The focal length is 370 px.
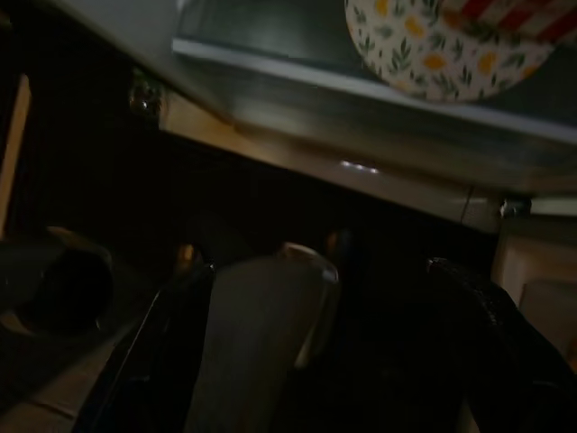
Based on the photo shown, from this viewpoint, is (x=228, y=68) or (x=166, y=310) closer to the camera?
(x=166, y=310)

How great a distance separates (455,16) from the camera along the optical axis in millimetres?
256

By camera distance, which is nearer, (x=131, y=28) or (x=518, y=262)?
(x=131, y=28)

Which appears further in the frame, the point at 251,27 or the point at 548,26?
the point at 251,27

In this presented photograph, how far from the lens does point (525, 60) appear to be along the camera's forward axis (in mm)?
250

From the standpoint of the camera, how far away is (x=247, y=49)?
0.289 meters

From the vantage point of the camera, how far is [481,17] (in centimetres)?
24.2

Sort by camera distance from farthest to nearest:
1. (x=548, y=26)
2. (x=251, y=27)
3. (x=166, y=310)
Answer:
(x=251, y=27)
(x=548, y=26)
(x=166, y=310)

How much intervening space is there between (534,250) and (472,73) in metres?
0.219

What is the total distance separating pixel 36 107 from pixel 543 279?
2.701 feet

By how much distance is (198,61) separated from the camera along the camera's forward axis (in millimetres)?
312

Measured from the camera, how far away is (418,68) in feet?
0.866

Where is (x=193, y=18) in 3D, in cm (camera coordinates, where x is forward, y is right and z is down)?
(29.6, -7.9, -16.0)

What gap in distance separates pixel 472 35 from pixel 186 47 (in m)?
0.219

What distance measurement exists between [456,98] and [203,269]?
234 millimetres

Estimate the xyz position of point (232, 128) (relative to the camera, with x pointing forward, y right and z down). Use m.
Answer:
(0.603, -0.095, -0.140)

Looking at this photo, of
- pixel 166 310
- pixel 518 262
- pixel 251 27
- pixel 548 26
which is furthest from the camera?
pixel 518 262

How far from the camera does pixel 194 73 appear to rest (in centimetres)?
34.3

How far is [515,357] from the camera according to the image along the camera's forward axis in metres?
0.068

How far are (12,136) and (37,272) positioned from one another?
0.484 meters

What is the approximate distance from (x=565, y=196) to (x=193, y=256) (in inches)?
20.65

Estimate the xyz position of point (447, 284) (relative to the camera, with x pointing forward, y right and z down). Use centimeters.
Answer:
(9.6, 4.2, 1.9)

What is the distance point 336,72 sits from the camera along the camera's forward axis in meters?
0.279
